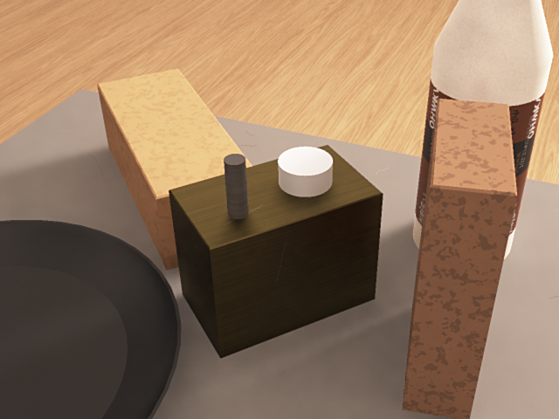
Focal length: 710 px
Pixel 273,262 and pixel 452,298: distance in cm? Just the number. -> 7.9
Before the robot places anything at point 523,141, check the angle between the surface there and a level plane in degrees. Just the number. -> 90
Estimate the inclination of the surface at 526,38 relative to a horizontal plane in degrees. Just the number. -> 68
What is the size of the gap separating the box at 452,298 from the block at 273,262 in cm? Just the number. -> 1.8
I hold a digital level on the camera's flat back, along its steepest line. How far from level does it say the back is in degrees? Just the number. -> 54
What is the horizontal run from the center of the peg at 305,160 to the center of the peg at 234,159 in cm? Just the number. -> 3.6
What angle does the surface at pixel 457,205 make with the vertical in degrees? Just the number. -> 0
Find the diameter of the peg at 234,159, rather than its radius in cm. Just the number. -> 0.9
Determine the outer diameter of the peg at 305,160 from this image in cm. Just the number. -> 2.3
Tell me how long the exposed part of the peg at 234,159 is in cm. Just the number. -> 2.6
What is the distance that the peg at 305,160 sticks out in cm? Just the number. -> 1.1
